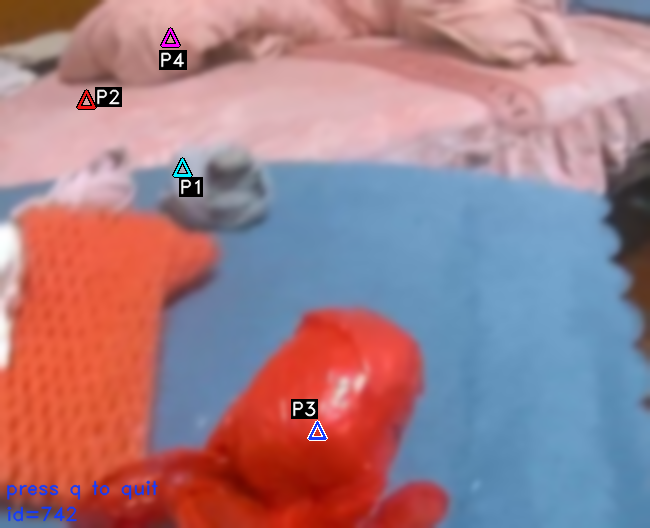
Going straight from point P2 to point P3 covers 100 cm.
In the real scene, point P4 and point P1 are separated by 67 cm, point to point.
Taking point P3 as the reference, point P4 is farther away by 77 cm.
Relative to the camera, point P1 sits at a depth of 31 cm.
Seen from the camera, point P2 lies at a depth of 94 cm.
